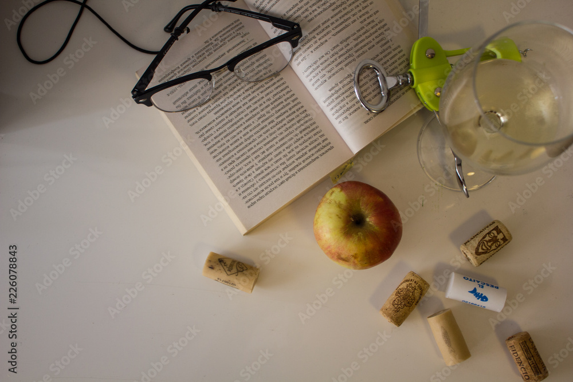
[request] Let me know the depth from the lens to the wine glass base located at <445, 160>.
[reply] 37 cm
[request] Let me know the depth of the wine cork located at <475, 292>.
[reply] 35 cm
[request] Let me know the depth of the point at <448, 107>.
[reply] 30 cm
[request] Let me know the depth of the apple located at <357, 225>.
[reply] 33 cm
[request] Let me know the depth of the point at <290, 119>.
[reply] 36 cm
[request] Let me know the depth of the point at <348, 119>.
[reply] 35 cm
